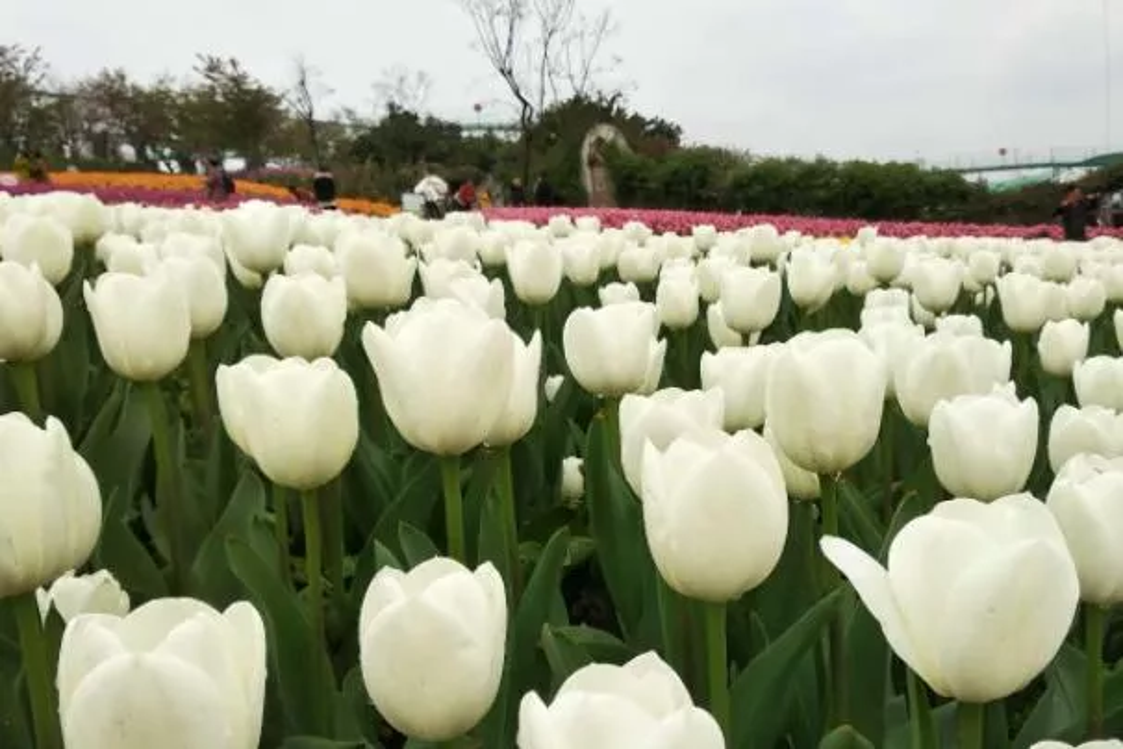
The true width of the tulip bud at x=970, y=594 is 3.0 inches.
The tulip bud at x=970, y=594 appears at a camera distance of 28.5 inches.
